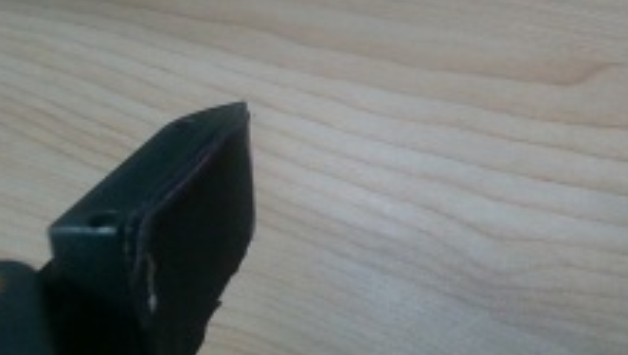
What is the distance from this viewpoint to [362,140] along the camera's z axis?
0.169 meters

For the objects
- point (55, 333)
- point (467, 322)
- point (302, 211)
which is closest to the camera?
point (55, 333)

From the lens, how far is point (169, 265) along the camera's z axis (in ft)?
0.251

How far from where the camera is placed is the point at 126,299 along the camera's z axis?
0.071m

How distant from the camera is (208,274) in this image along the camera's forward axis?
0.087m

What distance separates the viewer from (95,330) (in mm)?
73

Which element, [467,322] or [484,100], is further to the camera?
[484,100]

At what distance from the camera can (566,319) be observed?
0.123 m

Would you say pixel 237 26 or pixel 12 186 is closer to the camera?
pixel 12 186

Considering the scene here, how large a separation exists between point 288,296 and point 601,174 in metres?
0.079

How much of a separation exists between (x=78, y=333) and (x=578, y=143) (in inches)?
4.78

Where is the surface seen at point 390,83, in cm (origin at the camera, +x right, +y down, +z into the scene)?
(2.3, -2.8, 18.1)

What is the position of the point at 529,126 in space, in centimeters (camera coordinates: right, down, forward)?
(5.7, -1.3, 15.7)

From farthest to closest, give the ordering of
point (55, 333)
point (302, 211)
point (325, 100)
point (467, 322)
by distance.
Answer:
point (325, 100) → point (302, 211) → point (467, 322) → point (55, 333)

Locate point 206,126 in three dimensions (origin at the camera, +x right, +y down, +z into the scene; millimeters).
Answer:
(-15, -8, 93)

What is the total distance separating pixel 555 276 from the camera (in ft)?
0.423

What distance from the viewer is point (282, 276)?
0.148 metres

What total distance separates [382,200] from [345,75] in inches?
1.99

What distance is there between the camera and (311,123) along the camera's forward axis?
7.04 inches

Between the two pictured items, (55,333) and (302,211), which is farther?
(302,211)

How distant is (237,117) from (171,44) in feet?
0.442

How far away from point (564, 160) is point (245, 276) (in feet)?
0.268

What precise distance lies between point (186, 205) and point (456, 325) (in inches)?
2.84
